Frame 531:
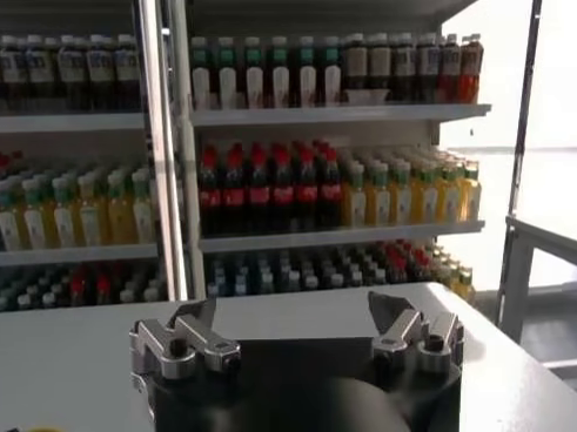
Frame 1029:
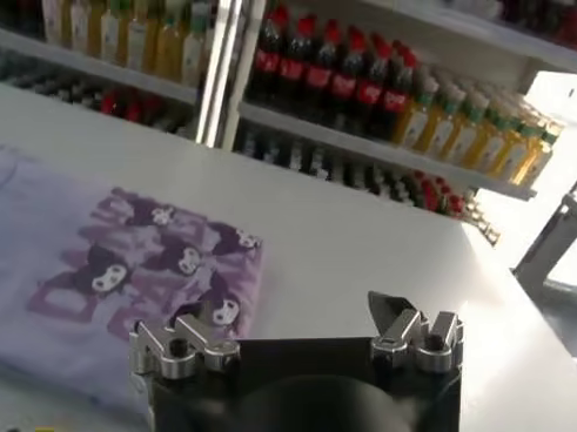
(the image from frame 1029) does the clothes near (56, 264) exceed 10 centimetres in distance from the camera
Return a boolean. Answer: True
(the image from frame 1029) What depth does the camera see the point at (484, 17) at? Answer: 96.0 centimetres
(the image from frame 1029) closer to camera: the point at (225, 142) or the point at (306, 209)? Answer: The point at (306, 209)
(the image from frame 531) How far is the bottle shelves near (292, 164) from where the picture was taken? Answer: 115.6 centimetres
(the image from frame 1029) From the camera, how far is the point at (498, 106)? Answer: 105.0 centimetres
